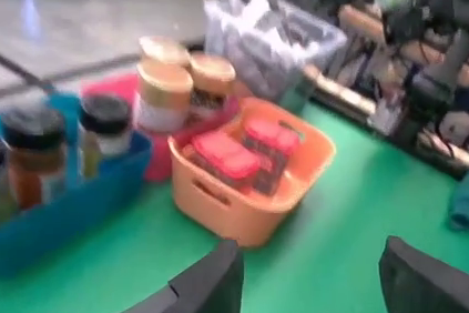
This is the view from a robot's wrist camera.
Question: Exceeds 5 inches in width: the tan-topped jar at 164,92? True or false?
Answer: false

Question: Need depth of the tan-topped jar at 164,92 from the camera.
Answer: From the viewpoint of this photo, the tan-topped jar at 164,92 is 38.6 centimeters away.

